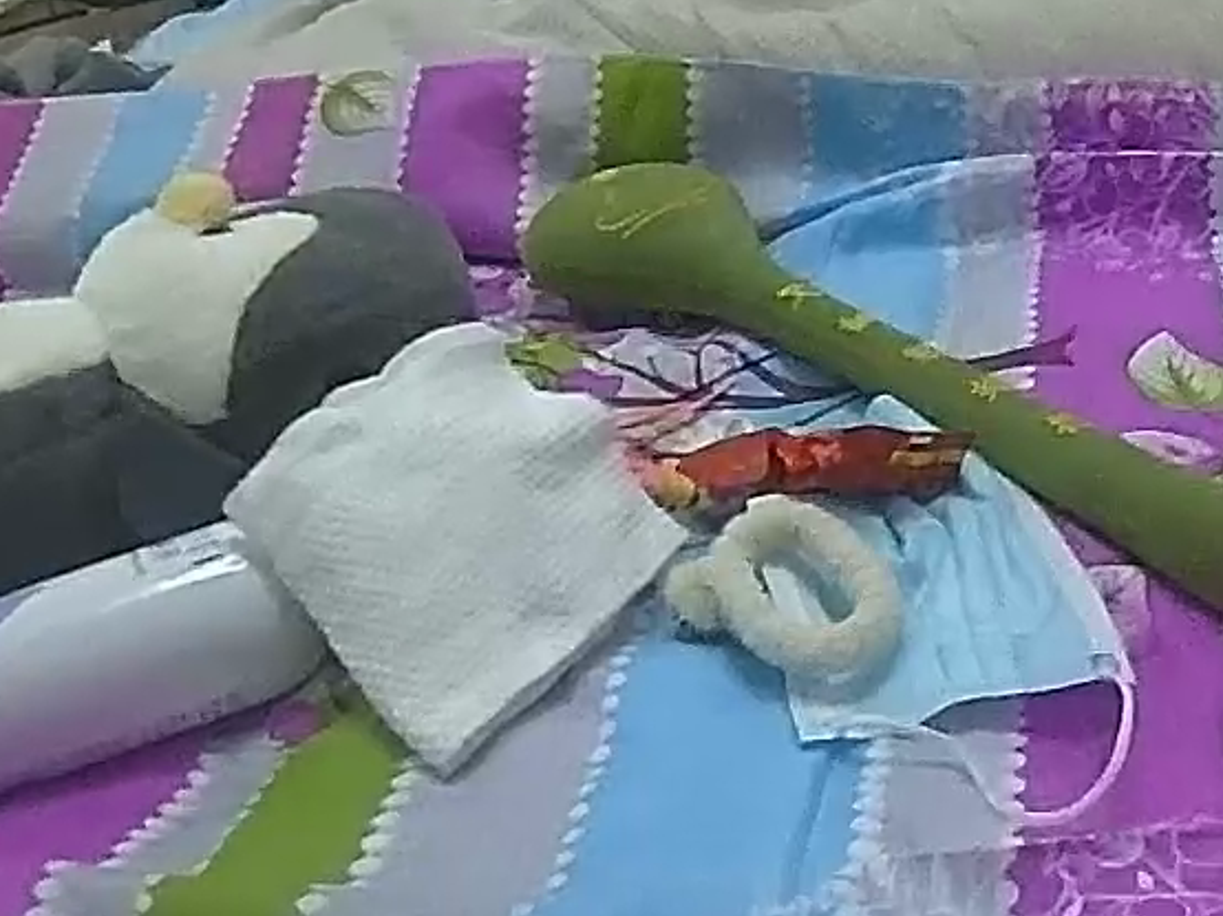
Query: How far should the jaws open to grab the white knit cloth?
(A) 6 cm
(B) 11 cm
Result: (B)
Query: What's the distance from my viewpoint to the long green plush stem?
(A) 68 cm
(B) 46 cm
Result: (A)
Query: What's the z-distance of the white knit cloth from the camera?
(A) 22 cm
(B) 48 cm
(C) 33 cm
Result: (B)
